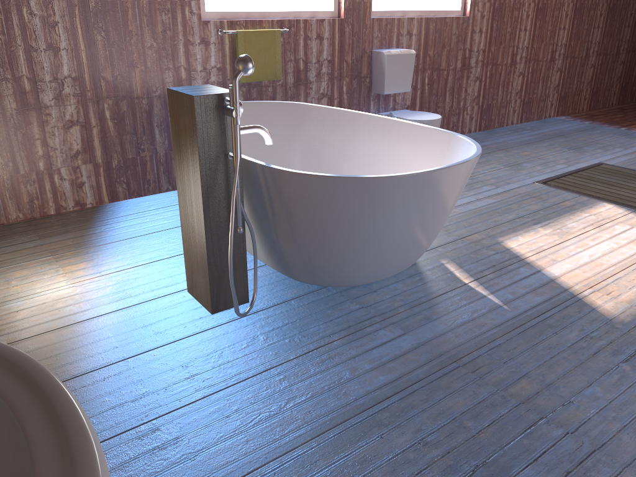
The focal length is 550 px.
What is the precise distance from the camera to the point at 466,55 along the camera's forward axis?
216 inches

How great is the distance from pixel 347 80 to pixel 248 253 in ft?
7.49

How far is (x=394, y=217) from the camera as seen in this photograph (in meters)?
2.32

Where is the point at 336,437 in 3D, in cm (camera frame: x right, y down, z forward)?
(6, 64, 176)

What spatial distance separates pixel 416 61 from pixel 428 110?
52 cm

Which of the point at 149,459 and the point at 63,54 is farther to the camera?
the point at 63,54

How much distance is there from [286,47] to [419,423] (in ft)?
10.7

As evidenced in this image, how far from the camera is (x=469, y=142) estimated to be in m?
2.72

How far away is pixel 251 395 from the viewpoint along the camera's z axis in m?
1.95

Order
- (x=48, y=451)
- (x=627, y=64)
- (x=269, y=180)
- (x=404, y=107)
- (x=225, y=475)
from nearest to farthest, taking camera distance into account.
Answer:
(x=48, y=451) → (x=225, y=475) → (x=269, y=180) → (x=404, y=107) → (x=627, y=64)

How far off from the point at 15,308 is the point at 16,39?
168cm

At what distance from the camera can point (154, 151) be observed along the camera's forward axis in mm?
3899

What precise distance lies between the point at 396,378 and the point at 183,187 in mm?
1189

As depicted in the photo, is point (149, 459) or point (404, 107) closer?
point (149, 459)

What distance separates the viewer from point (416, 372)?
207cm

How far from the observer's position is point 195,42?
12.6ft

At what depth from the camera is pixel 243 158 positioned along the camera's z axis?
7.90 feet

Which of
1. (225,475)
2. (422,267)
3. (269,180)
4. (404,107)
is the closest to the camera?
(225,475)

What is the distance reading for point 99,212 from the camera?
3.65m

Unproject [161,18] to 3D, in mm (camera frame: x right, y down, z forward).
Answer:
(-1033, -1452, 3642)

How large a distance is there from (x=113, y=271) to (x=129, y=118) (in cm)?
133

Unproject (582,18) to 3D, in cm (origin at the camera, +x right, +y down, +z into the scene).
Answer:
(311, -258, 646)

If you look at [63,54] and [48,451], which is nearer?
[48,451]
